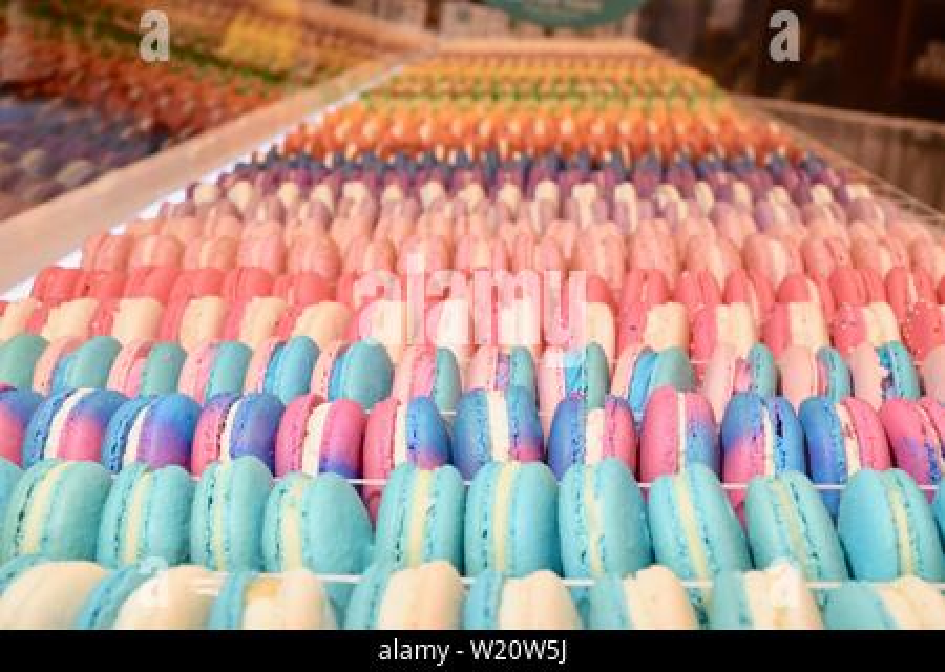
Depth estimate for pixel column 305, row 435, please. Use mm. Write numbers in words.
eight hundred twenty-six millimetres
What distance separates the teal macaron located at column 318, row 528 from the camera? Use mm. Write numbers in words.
seven hundred thirty-three millimetres
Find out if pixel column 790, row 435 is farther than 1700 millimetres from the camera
no
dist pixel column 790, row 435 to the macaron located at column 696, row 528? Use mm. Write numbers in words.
one hundred millimetres
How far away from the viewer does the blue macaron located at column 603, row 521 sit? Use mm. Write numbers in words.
seven hundred twenty-eight millimetres
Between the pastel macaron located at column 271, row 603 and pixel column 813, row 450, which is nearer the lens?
the pastel macaron located at column 271, row 603
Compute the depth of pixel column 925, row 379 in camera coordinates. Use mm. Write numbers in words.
nine hundred twenty-nine millimetres
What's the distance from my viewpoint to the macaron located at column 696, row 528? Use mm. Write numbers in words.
seven hundred twenty-five millimetres
